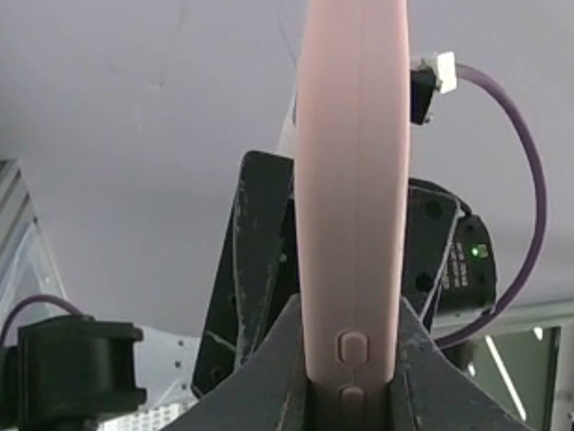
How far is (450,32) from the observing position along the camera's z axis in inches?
29.70

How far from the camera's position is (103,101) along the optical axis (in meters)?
0.78

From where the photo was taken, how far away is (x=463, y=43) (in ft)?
2.50

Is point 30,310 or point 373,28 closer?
point 373,28

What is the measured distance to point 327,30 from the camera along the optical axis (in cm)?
9.3

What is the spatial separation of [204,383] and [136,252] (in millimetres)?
590

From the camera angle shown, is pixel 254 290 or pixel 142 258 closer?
pixel 254 290

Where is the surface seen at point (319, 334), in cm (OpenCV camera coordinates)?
(0.5, 1.7, 10.4)

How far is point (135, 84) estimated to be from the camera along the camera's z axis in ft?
2.54

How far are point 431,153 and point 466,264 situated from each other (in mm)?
464

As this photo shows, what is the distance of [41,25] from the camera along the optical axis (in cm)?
73.4

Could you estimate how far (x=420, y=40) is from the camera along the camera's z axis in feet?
2.48

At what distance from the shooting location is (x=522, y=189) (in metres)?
0.86

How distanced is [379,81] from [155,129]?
73.3 cm

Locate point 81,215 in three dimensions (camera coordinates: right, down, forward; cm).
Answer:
(-23.1, 0.0, 85.3)

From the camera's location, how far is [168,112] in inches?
31.18

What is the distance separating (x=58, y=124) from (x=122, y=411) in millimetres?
369

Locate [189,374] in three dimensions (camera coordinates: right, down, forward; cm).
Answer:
(-7.4, 12.2, 57.3)

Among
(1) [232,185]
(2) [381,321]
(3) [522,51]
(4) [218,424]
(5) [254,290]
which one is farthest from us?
(1) [232,185]

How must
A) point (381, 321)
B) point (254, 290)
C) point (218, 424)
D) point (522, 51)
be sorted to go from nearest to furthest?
point (218, 424), point (381, 321), point (254, 290), point (522, 51)

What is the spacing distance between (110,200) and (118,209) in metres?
0.01

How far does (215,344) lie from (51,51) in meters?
0.54

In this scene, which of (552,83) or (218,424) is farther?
(552,83)
